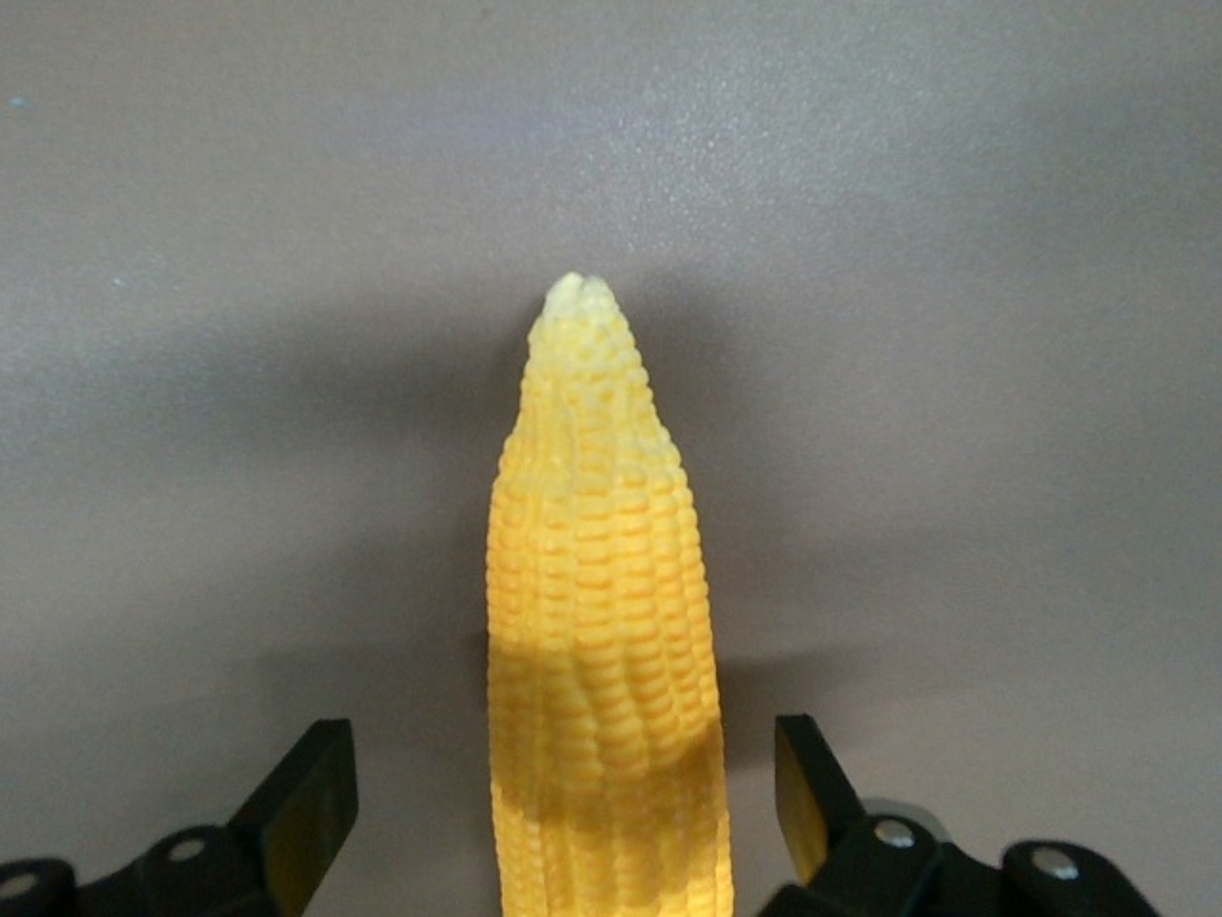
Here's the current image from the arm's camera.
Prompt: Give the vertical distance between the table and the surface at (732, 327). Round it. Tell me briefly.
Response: Measured up from the table, the surface at (732, 327) is at 0 cm.

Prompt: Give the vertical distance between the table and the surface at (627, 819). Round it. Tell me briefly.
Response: The surface at (627, 819) is 4 cm above the table.

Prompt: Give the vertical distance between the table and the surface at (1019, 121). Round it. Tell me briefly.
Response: The surface at (1019, 121) is 0 cm above the table.

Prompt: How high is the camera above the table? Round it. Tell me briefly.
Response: The camera is 15 cm above the table.

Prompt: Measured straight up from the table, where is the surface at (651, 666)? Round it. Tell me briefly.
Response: Measured up from the table, the surface at (651, 666) is at 4 cm.

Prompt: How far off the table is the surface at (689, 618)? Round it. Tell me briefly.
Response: Relative to the table, the height of the surface at (689, 618) is 3 cm.

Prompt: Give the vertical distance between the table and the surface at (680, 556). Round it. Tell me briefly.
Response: Relative to the table, the height of the surface at (680, 556) is 3 cm.

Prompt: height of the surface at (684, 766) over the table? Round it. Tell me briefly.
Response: Measured up from the table, the surface at (684, 766) is at 4 cm.

